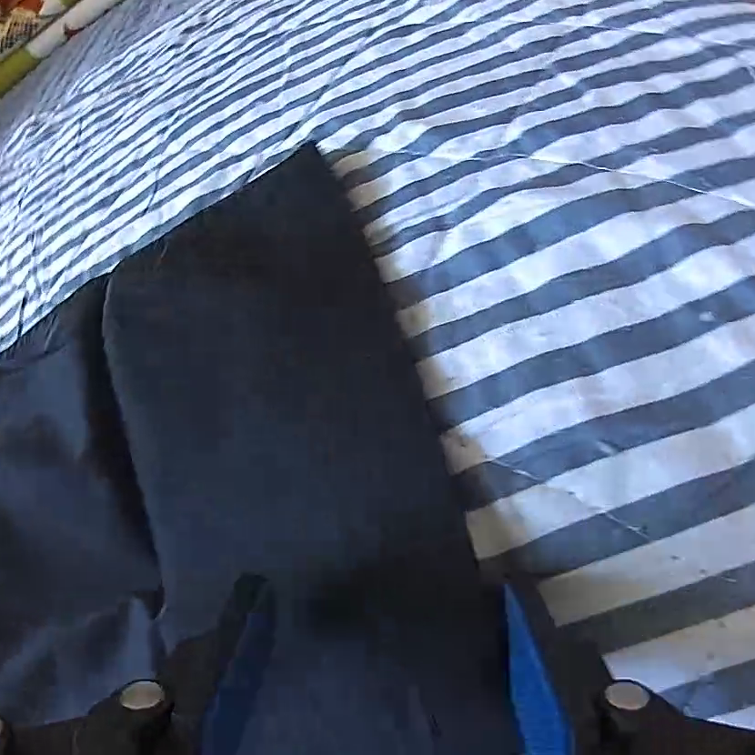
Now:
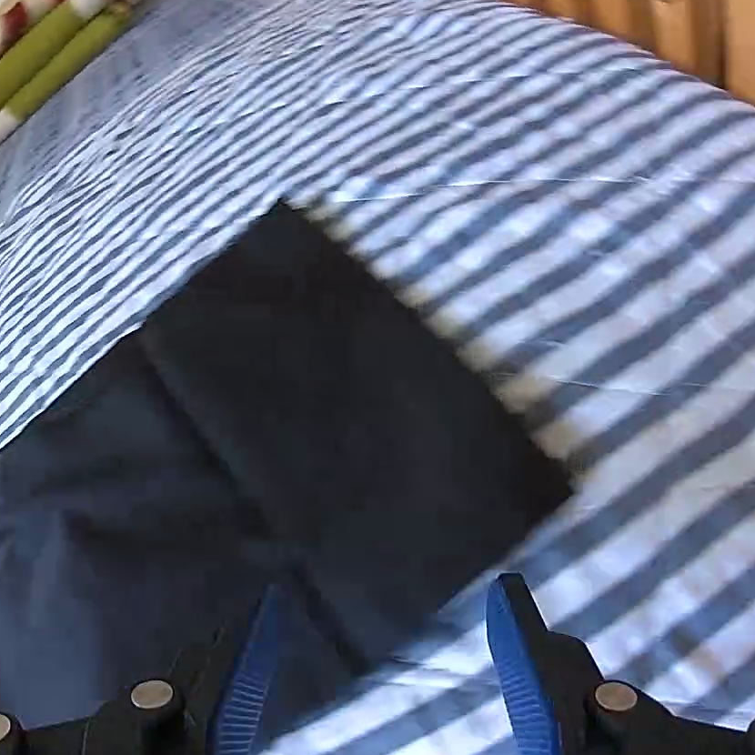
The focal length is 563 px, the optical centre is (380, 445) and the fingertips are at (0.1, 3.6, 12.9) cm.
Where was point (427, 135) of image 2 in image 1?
[516, 83]
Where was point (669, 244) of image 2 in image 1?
out of view
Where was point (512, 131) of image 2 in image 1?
[630, 101]
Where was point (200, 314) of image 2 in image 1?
[158, 283]
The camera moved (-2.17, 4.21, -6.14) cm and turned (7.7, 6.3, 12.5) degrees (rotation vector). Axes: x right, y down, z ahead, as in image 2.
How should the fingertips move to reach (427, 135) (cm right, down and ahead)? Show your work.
Match in image 1: (516, 83)
Lens distortion: large, but it has little effect on this depth
With the camera's turn undone = (516, 83) rotated by (-7.7, -6.3, -12.5) degrees = (379, 173)
Shift in x = 379 - 427 = -48 px
Pixels from centre = 379 - 380 = -1 px
Depth = (focal length × move right - pixels from centre × move ahead) / shift = (563 × (-2.17) - (-1) × (-6.14)) / (-48) = (-1221.71 - 6.14) / (-48) = -1227.85 / (-48) = 25.6 cm
Right of the camera ≈ 2.4 cm
Down from the camera ≈ -15.9 cm
From the fingertips = (right, down, depth) - fingertips = (2.4, -15.9, 25.6) - (0.1, 3.6, 12.9) = (2.3, -19.5, 12.7) cm
Would closing now pinch that exact spot? no
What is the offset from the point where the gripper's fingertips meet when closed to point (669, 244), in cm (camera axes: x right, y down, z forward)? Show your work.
Match in image 1: out of view, so can't triangulate
Estimated depth ≈ 18.1 cm
Right of the camera ≈ 10.8 cm
Down from the camera ≈ -7.5 cm
From the fingertips = (right, down, depth) - fingertips = (10.8, -7.5, 18.1) - (0.1, 3.6, 12.9) = (10.7, -11.1, 5.2) cm
Would closing now pinch that exact spot? no
